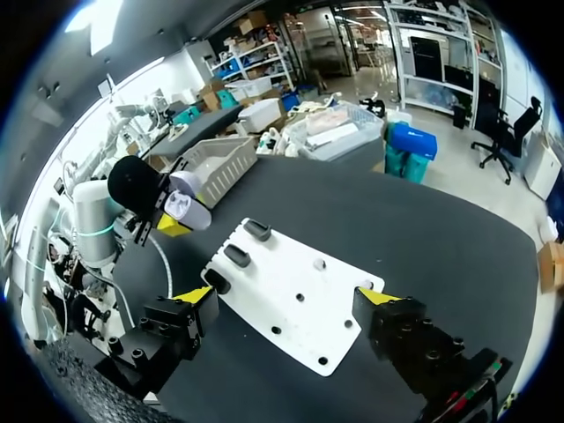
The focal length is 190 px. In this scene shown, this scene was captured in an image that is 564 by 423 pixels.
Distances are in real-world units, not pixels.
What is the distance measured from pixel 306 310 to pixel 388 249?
0.523 feet

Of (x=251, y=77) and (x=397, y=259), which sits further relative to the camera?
(x=251, y=77)

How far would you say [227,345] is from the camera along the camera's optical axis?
0.244m

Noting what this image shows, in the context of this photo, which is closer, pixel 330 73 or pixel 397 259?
pixel 397 259

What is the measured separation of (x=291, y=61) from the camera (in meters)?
2.358

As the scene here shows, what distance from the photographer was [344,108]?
78.4 centimetres

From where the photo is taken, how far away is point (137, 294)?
37.2 centimetres

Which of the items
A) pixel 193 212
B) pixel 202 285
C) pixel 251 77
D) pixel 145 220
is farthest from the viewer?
pixel 251 77

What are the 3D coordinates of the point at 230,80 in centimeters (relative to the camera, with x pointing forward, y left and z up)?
(341.5, 134.3, 341.8)

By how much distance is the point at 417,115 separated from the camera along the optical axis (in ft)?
5.928

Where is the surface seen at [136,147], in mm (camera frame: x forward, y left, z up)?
(2325, 2672, 1319)

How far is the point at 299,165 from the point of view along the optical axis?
47.1 cm

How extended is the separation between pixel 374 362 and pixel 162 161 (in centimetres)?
333.7

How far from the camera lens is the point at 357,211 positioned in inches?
12.88

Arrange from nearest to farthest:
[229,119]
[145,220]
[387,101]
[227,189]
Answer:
[145,220], [227,189], [229,119], [387,101]

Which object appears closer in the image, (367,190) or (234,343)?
(234,343)

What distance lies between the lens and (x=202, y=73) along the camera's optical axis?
326.8 cm

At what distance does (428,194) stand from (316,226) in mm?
246

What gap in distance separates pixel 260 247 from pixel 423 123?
103.40 inches

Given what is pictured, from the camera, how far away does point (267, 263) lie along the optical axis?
1.022 ft

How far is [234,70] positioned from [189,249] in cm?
447.7

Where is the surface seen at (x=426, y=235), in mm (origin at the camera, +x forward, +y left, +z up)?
(251, -239, -25)

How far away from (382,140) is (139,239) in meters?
0.852
